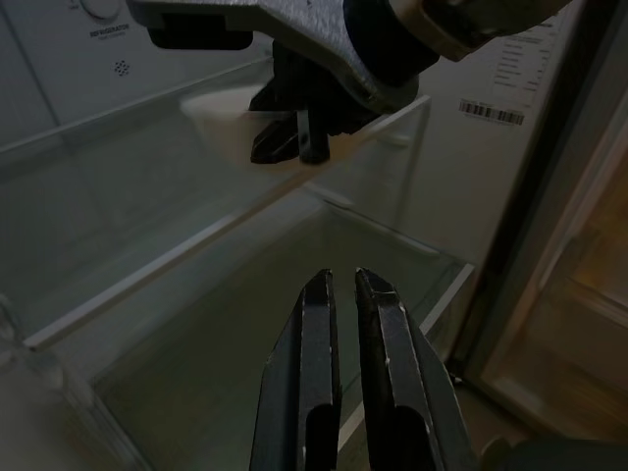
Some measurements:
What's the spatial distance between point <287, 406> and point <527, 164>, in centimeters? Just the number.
46.4
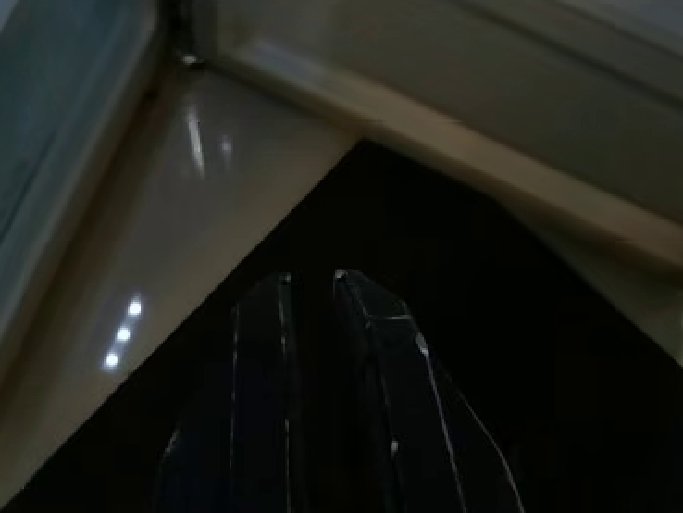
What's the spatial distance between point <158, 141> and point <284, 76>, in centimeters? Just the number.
14.0
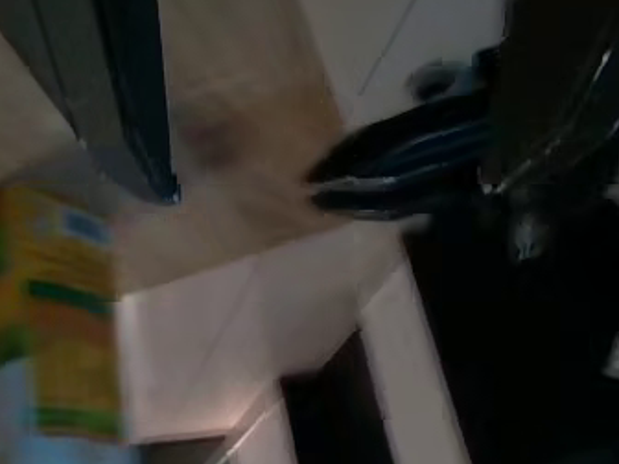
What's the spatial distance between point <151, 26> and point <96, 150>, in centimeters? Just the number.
1.6
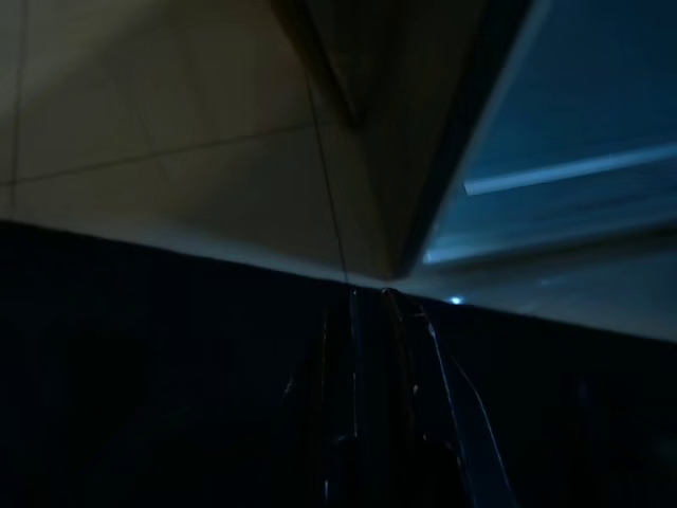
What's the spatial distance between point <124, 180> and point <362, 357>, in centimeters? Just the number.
82.8
